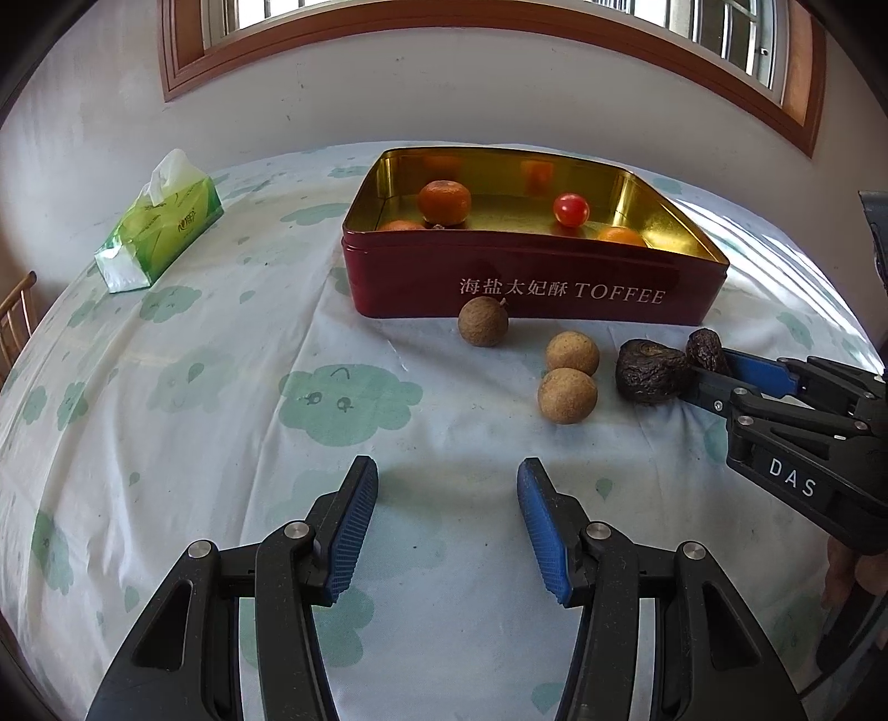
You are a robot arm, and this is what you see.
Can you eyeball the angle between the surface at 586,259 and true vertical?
3 degrees

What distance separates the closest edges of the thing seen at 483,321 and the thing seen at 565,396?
3.3 cm

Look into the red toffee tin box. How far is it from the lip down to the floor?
4.8 cm

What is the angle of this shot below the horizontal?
49 degrees

